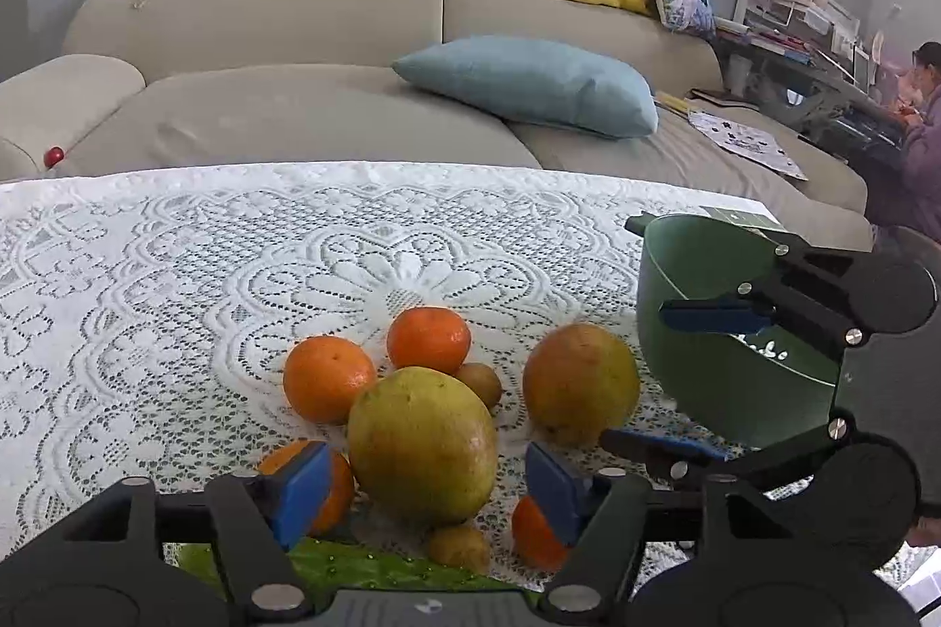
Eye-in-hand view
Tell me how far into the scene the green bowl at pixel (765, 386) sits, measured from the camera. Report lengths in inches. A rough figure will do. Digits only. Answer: 9
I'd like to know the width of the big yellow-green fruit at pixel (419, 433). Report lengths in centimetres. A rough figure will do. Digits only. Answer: 6
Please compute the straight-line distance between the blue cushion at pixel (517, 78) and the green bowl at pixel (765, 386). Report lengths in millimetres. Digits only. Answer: 683
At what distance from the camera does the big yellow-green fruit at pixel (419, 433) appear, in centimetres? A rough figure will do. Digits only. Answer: 19
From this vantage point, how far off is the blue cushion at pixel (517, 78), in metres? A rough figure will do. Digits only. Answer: 0.74
